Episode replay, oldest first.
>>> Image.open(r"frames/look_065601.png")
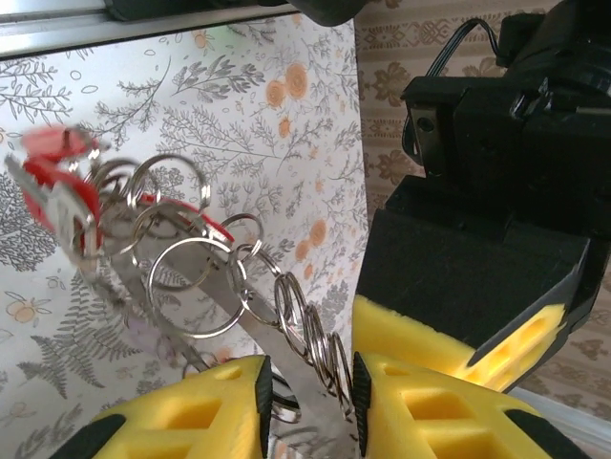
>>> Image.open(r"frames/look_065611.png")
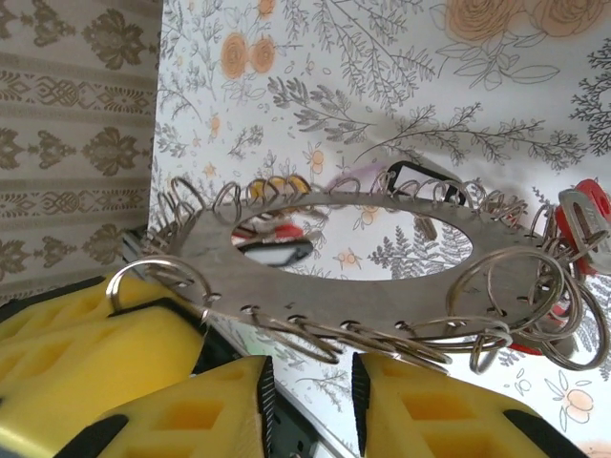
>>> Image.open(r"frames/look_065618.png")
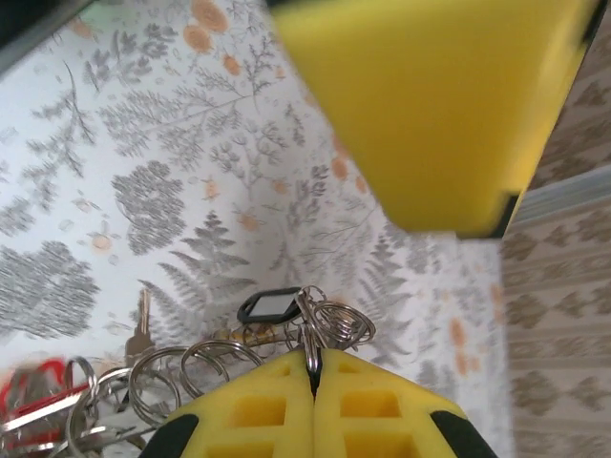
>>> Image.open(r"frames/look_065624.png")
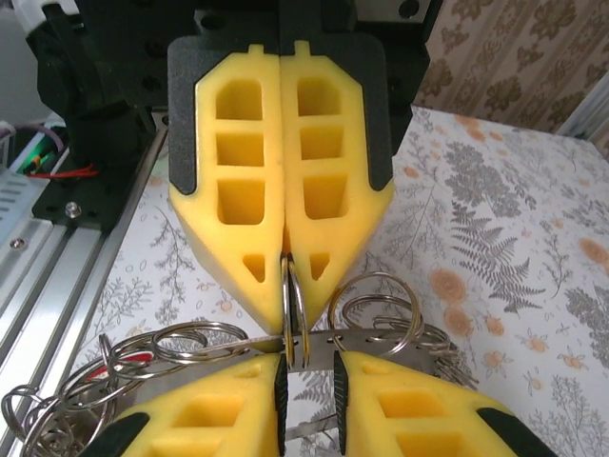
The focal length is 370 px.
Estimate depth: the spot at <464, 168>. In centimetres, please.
53.1 cm.
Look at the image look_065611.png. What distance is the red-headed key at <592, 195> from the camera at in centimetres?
16.9 cm.
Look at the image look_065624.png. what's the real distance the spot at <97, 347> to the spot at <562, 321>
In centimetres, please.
43.7 cm.
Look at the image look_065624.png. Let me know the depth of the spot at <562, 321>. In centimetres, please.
38.3 cm.
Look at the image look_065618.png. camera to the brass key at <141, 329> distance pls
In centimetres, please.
24.3 cm.
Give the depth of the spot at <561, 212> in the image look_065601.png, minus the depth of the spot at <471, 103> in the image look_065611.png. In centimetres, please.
-9.9 cm.
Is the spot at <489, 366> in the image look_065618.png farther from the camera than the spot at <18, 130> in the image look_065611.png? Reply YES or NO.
YES.
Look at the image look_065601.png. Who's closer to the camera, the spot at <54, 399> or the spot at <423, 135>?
The spot at <423, 135>.
